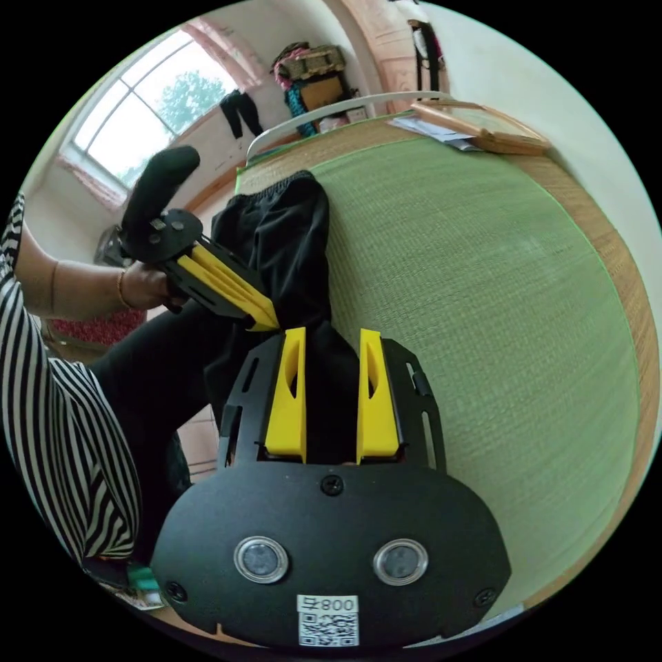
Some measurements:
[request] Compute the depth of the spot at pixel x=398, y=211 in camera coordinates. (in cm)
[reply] 33.0 cm
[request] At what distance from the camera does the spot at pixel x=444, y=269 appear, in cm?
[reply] 27.1 cm
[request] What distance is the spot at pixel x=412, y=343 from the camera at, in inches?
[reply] 10.2 in
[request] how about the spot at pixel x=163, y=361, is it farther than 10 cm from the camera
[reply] yes
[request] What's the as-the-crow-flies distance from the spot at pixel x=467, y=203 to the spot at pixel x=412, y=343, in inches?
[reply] 13.3 in
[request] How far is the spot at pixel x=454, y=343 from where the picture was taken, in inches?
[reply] 9.4 in
